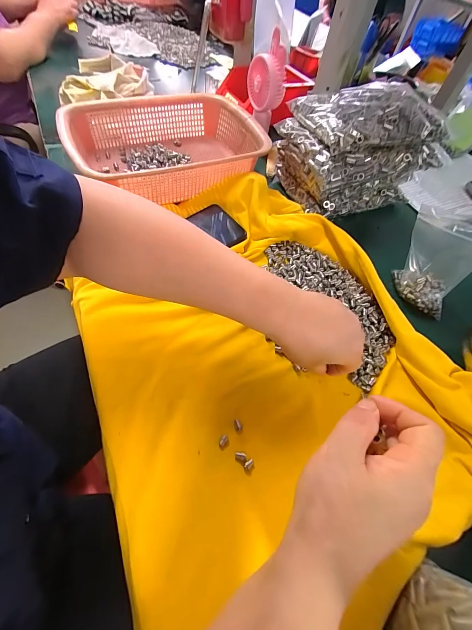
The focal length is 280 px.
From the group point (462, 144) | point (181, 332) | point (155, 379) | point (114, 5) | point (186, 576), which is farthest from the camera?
point (114, 5)

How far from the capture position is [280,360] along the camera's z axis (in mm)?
321

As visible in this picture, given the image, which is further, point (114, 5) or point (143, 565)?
point (114, 5)

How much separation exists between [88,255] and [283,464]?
250 millimetres

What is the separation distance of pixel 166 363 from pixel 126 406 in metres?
0.057

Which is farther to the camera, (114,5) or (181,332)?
(114,5)

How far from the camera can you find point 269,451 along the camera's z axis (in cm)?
26.8

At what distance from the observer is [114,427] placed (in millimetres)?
257

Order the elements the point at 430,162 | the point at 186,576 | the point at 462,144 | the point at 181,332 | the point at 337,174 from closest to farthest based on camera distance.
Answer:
the point at 186,576 < the point at 181,332 < the point at 337,174 < the point at 430,162 < the point at 462,144

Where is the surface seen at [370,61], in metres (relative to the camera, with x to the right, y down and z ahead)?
(0.357, -0.673, 0.737)

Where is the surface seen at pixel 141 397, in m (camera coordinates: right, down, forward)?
(-0.093, 0.081, 0.273)

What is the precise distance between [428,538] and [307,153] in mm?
457

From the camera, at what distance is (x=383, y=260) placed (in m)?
0.546

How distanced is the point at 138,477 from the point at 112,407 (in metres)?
0.067

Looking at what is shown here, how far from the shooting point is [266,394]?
29.7 centimetres

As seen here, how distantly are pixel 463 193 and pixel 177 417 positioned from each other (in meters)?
0.678

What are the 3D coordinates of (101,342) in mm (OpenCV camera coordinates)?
(-148, 31, 305)

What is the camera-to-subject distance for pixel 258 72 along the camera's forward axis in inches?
18.10

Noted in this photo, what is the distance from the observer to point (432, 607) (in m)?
0.182

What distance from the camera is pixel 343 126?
0.380 meters

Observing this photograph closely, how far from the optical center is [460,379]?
31.4 centimetres

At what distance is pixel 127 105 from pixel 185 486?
0.574m
